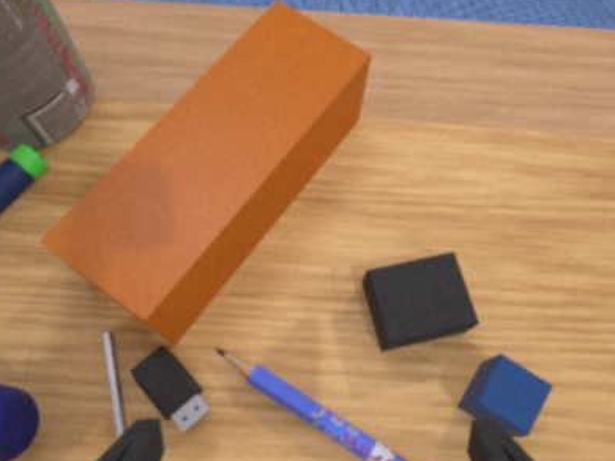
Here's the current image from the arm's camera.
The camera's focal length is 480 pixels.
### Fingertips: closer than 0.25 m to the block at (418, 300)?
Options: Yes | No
Yes

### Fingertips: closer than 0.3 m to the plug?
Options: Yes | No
Yes

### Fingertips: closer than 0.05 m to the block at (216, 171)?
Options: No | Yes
No

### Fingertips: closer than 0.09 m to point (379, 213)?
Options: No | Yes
No

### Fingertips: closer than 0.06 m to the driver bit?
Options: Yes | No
No

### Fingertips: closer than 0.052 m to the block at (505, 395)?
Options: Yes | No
No

